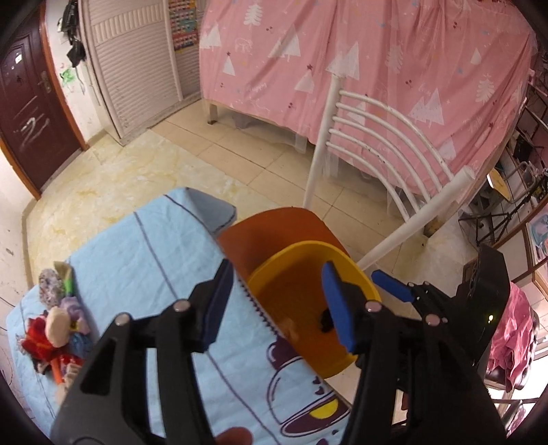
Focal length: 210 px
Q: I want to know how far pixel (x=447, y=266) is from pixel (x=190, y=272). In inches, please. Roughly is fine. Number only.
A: 58
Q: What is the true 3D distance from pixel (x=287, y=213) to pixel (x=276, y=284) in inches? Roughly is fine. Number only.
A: 11
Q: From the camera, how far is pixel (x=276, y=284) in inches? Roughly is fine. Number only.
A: 19
